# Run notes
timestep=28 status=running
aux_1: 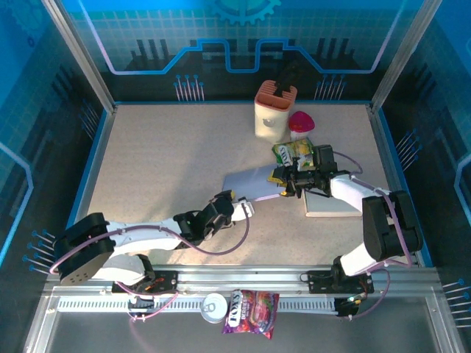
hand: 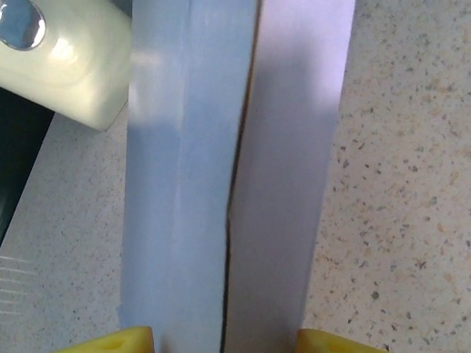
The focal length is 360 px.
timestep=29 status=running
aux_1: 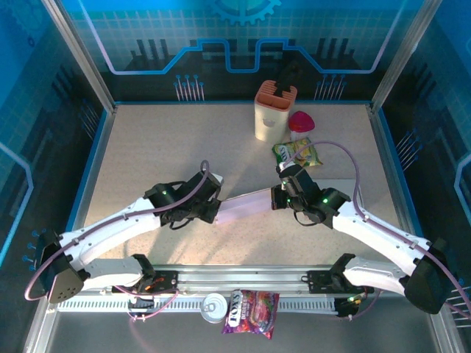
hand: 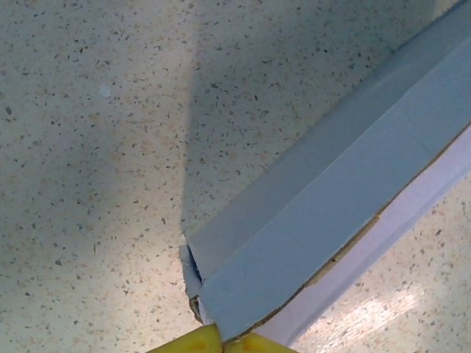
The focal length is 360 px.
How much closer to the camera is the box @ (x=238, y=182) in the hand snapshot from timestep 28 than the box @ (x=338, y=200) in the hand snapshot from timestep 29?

3.7 cm.

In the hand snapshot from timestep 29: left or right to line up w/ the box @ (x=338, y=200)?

Right.

